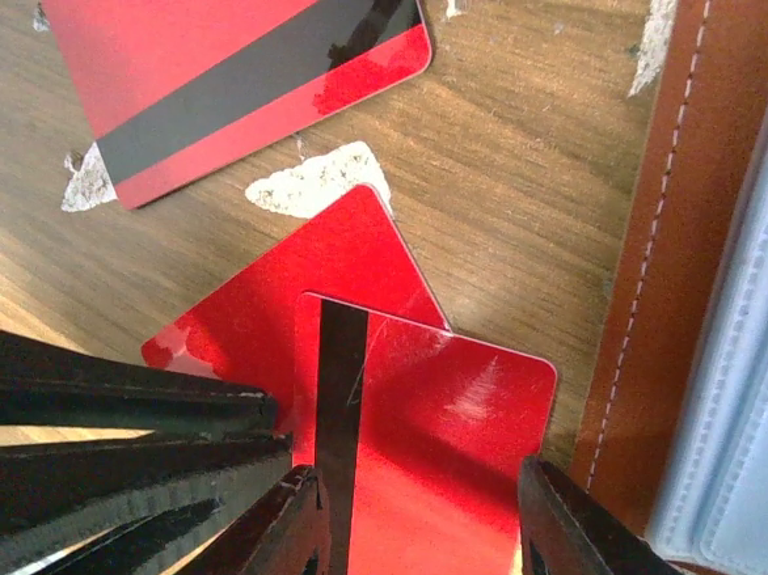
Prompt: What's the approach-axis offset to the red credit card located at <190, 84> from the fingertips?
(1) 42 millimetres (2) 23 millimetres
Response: (1)

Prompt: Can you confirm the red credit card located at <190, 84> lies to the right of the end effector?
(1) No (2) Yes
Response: (1)

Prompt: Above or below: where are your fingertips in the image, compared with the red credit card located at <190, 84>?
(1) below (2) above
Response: (1)

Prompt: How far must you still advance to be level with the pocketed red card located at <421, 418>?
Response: 12 millimetres

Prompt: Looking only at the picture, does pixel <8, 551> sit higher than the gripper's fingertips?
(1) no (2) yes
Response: (1)

